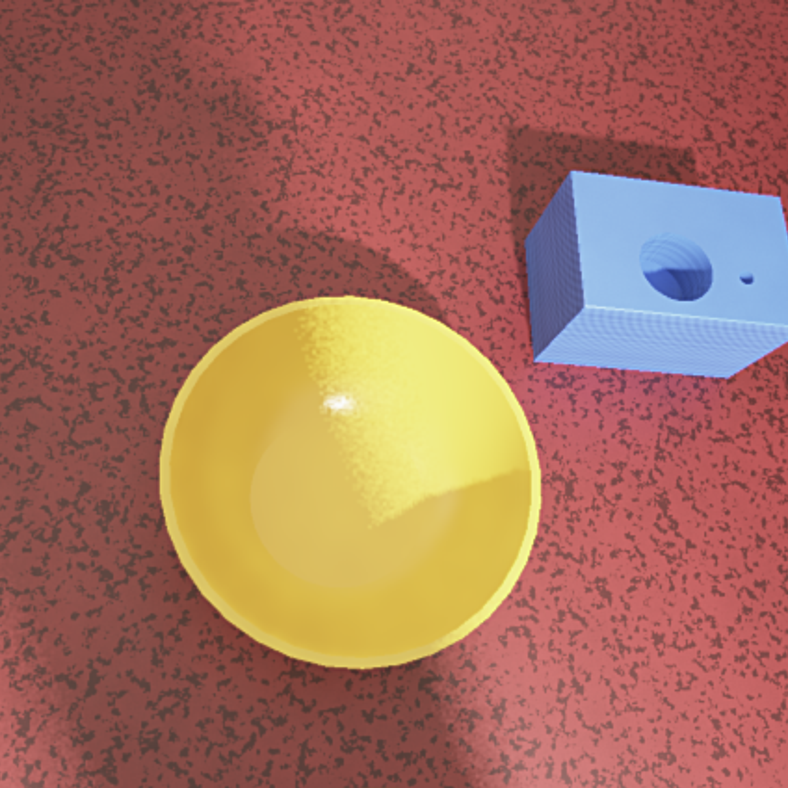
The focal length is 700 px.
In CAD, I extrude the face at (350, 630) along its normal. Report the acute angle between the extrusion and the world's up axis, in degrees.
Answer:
~56°
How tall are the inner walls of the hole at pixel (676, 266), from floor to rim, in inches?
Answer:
~0.8 inches
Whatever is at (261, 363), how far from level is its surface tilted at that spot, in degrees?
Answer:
~65°
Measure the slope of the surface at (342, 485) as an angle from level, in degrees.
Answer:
~0°
